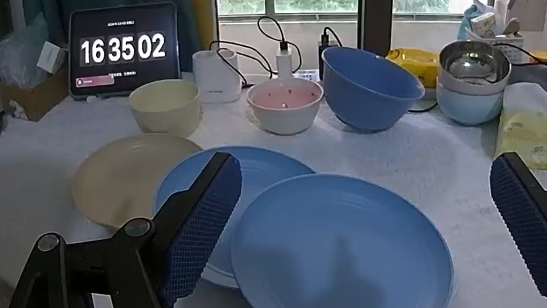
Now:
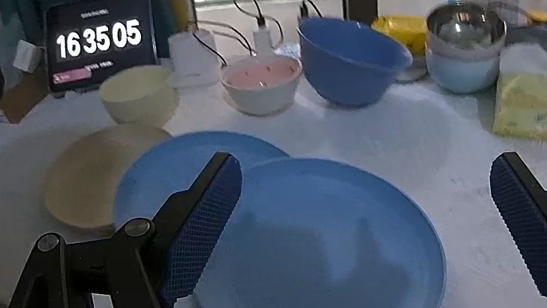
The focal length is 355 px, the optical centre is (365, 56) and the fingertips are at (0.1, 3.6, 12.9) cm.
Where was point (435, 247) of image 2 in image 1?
[443, 253]
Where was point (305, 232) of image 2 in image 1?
[328, 240]
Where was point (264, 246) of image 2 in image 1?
[292, 249]
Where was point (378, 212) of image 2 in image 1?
[392, 223]
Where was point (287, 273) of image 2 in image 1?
[312, 273]
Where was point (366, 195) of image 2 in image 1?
[382, 208]
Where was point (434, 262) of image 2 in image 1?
[442, 267]
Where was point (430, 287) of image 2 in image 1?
[438, 288]
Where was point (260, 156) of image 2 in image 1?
[290, 173]
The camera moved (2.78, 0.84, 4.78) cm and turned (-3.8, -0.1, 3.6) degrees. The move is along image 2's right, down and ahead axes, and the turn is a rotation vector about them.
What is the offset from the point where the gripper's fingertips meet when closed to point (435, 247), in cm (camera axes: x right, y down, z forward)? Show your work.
Same point in image 1: (443, 253)
Lens distortion: too large to triangulate
Estimated depth ~ 24.7 cm
Right of the camera ~ 5.6 cm
Down from the camera ~ 15.0 cm
Offset = (right, down, depth) - fingertips = (5.6, 15.0, 24.7) - (0.1, 3.6, 12.9) = (5.5, 11.4, 11.8) cm
Between the fingers? no
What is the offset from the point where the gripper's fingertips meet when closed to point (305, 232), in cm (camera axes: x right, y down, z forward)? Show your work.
Same point in image 1: (328, 240)
Lens distortion: too large to triangulate
Estimated depth ~ 25.7 cm
Right of the camera ~ -4.8 cm
Down from the camera ~ 14.1 cm
Offset = (right, down, depth) - fingertips = (-4.8, 14.1, 25.7) - (0.1, 3.6, 12.9) = (-4.9, 10.5, 12.8) cm
Between the fingers? no
